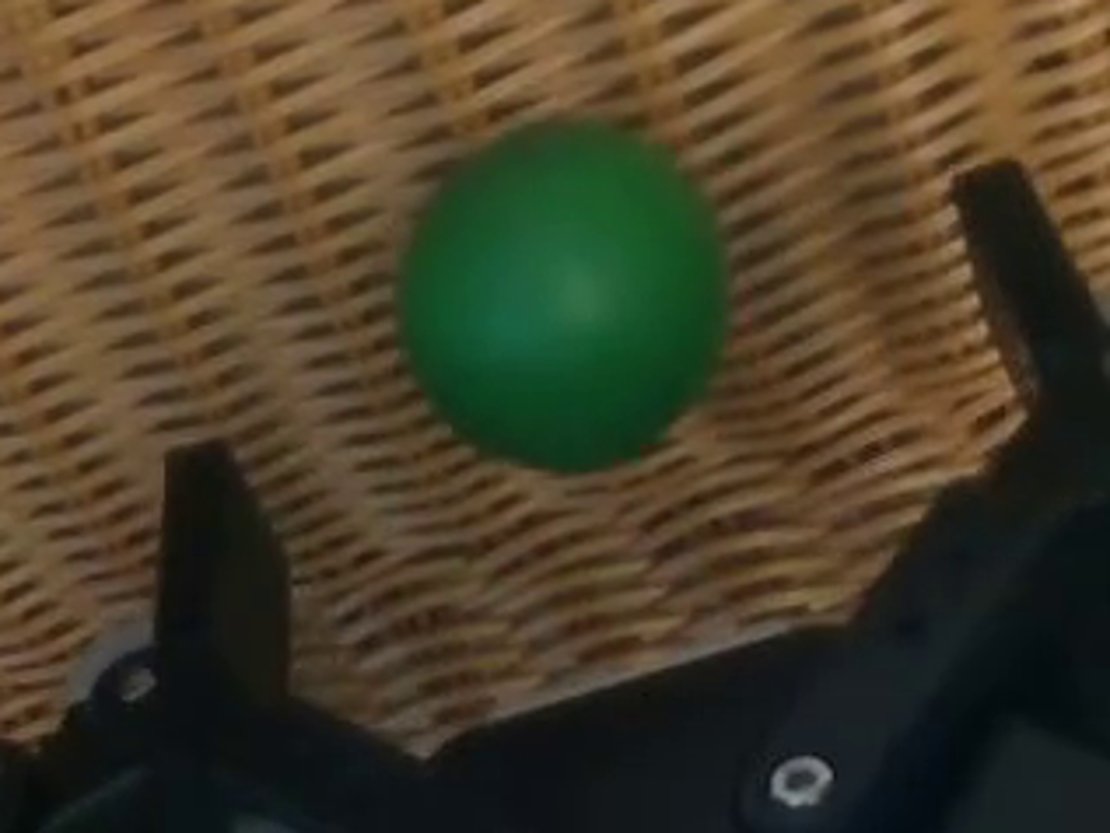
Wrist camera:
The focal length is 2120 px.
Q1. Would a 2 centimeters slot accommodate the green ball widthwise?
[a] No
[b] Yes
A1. [a] No

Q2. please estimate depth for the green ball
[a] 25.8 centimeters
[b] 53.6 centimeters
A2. [a] 25.8 centimeters

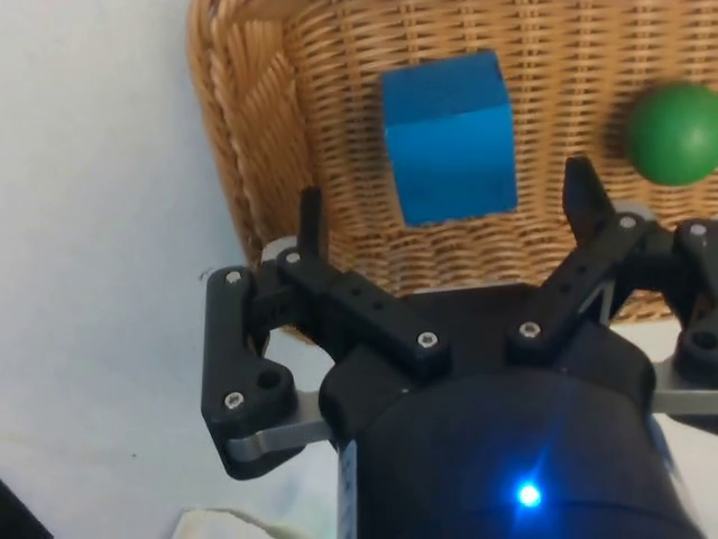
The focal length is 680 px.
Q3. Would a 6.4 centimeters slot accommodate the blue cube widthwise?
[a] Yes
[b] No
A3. [a] Yes

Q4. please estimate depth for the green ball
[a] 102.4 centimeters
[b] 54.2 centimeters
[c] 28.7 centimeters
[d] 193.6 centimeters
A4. [c] 28.7 centimeters

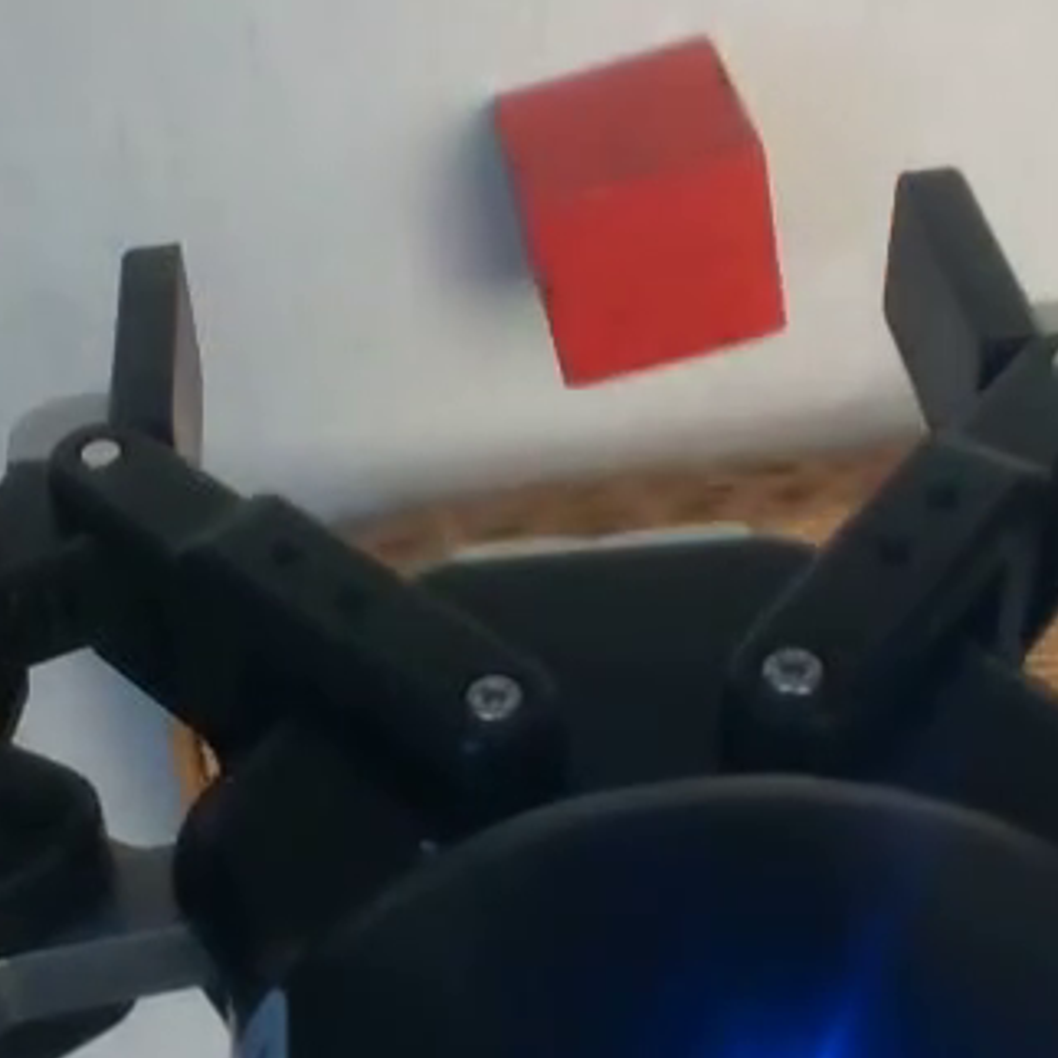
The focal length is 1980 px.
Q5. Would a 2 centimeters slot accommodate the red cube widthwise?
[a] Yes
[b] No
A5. [b] No

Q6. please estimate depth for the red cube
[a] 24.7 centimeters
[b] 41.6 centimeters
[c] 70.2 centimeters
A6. [b] 41.6 centimeters

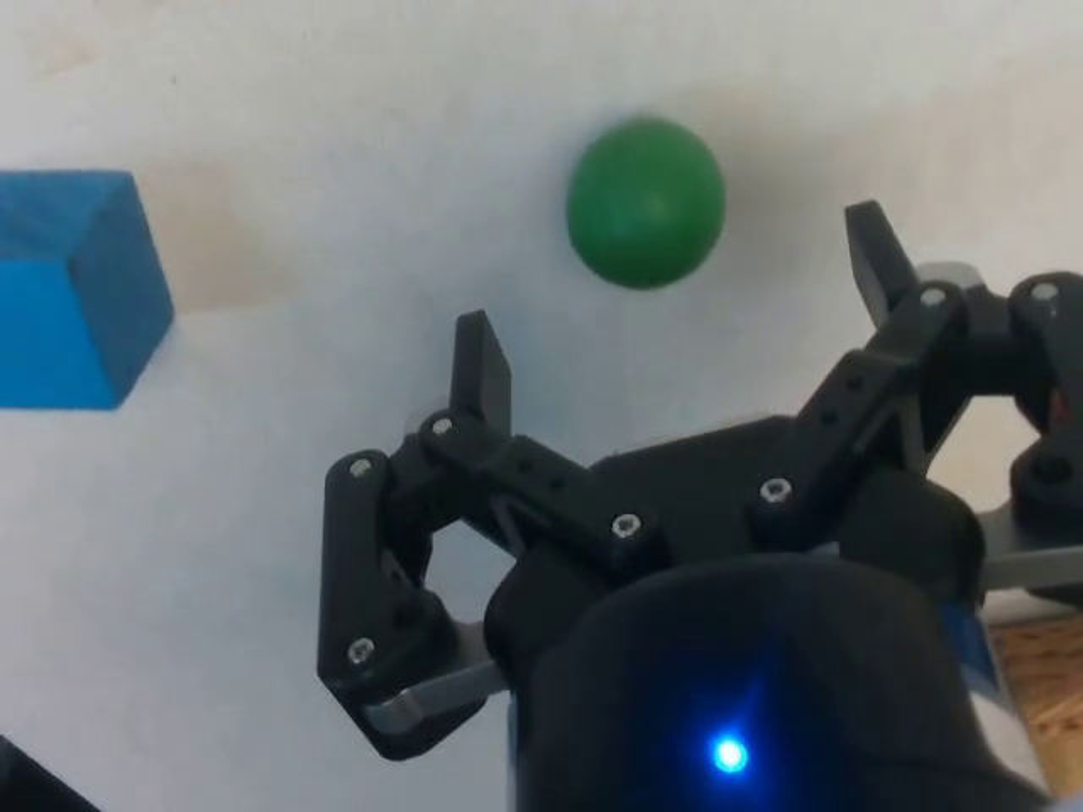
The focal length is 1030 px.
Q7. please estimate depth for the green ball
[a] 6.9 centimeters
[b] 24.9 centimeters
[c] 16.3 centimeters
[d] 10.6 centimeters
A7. [b] 24.9 centimeters

